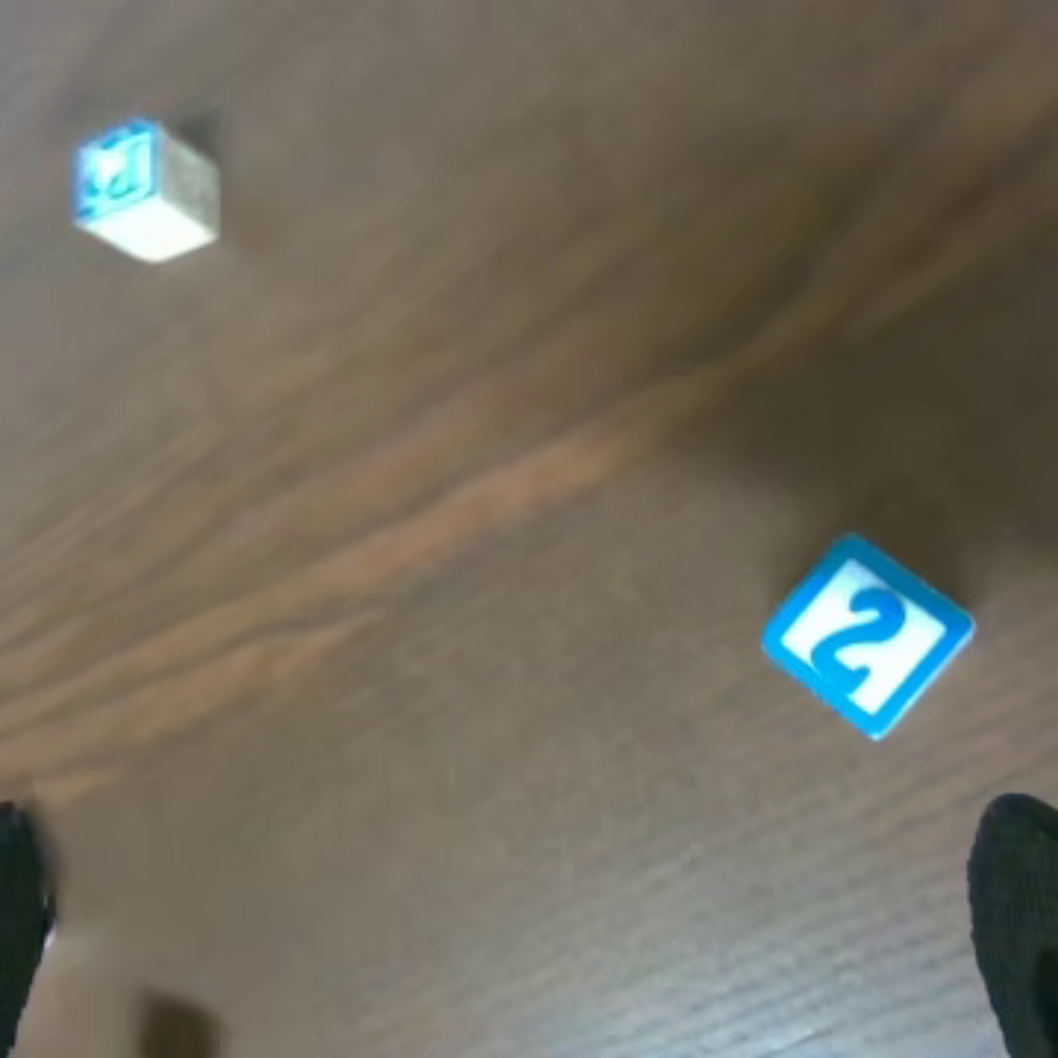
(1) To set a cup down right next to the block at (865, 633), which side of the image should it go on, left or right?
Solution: Right.
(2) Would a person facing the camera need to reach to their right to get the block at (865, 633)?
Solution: No.
